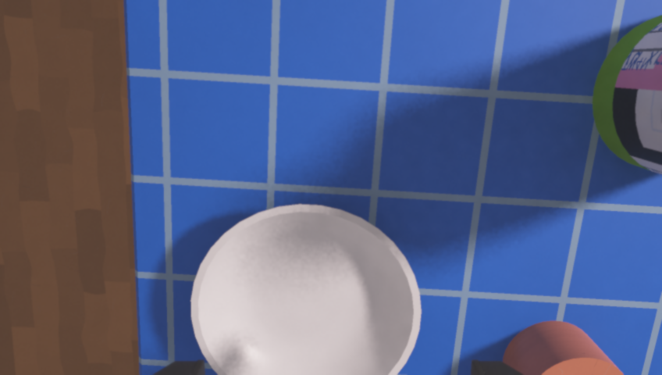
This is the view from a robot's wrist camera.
The bowl at (305, 297) from the point at (478, 186), distance? Reply in plain English. -> My estimate is 3.5 inches.
Depth-wise, which is further back, the point at (103, 99) or the bowl at (305, 297)? Reply in plain English. -> The point at (103, 99) sits farther back.
Tell me the distance from the camera to the point at (507, 278). Reply in plain English. -> The point at (507, 278) sits about 8.5 inches away.
Is the point at (446, 207) less than 4 inches away from where the picture was taken? -> nope
